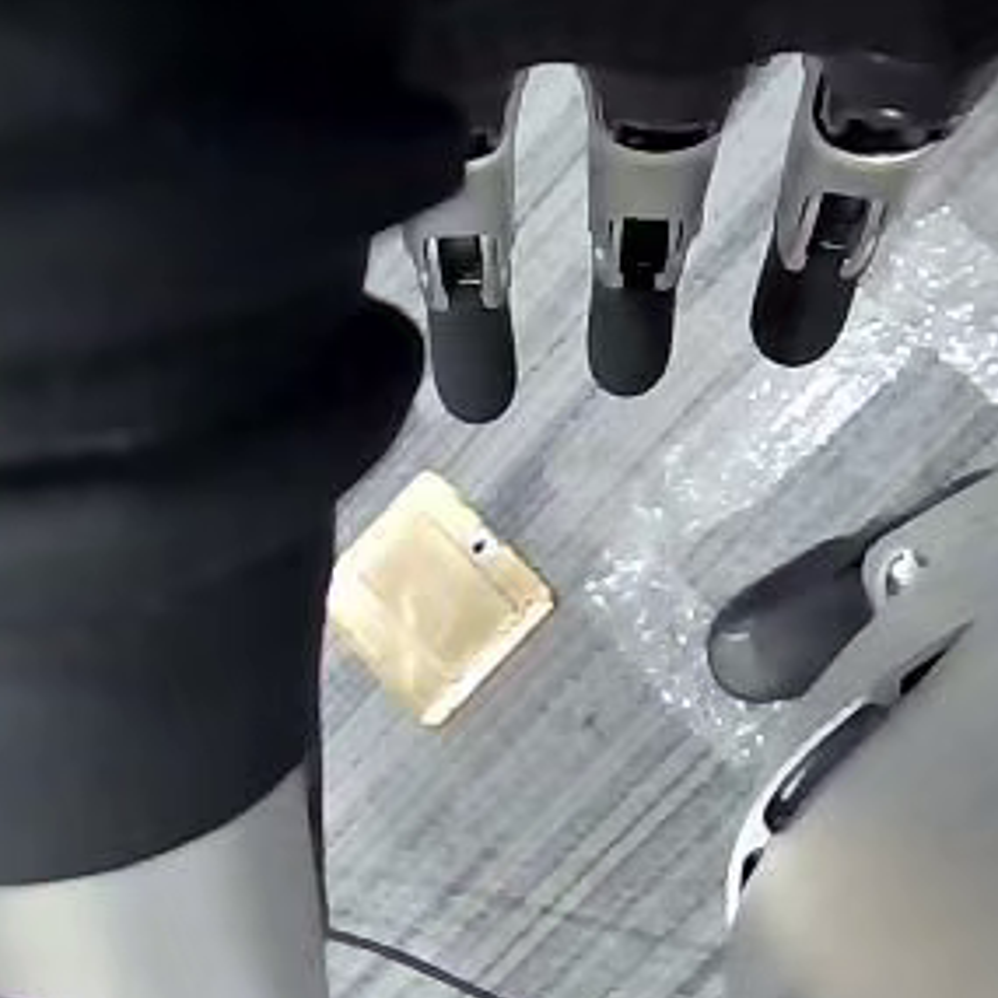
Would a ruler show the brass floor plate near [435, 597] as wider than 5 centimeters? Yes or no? yes
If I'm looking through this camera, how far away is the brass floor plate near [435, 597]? approximately 0.632 meters
